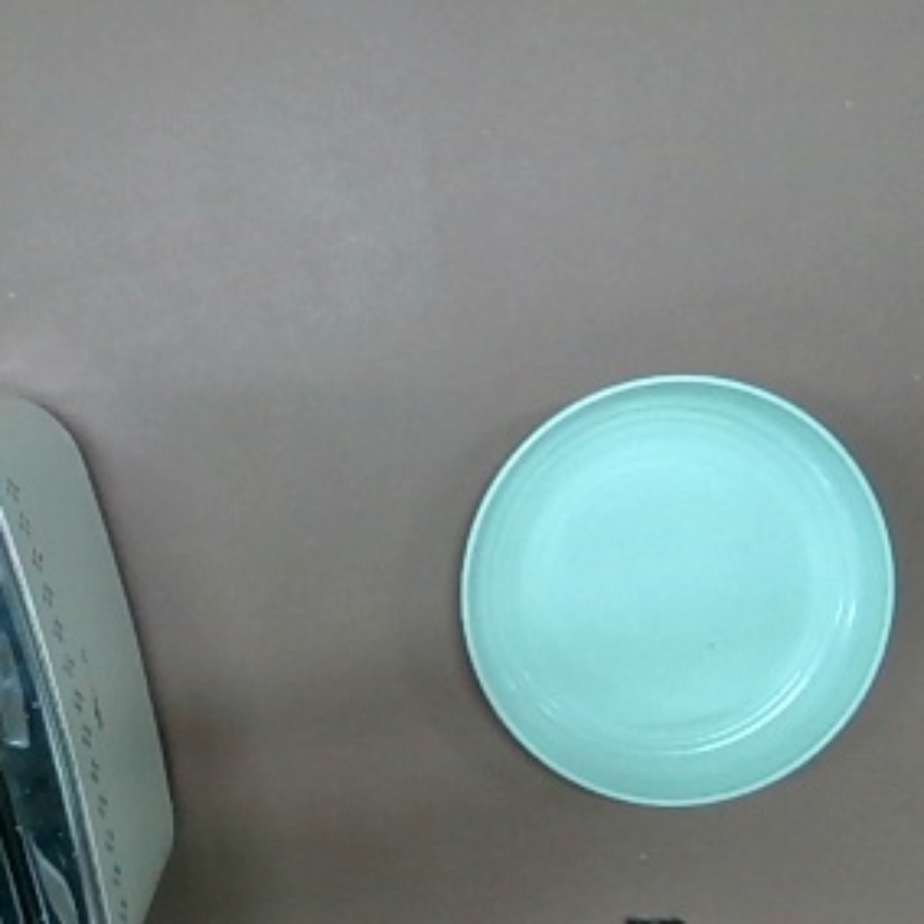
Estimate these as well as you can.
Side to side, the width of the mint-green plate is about 197 millimeters.
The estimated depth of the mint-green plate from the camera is 592 millimeters.
